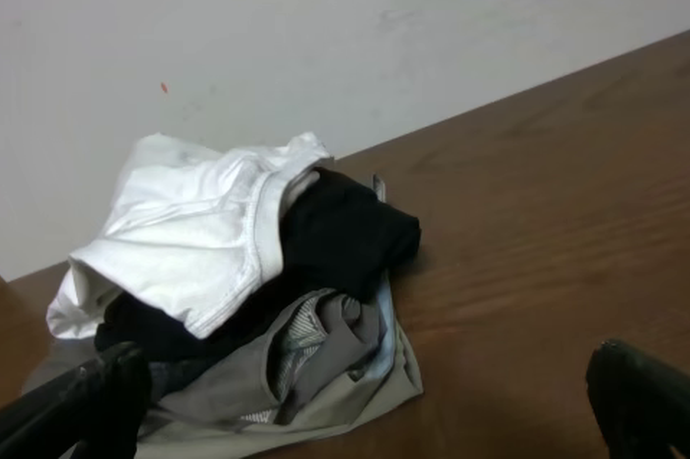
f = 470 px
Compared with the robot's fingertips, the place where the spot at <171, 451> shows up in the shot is lower.
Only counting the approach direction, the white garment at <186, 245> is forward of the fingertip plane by 172 mm.
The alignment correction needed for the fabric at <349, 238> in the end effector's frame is 14 mm to the left and 86 mm down.
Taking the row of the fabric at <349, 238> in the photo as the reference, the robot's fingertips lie below it.
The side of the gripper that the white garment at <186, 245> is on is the left.
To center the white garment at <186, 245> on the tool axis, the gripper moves 111 mm to the left and 77 mm down.
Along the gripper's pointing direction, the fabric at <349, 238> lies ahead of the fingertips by 197 mm.
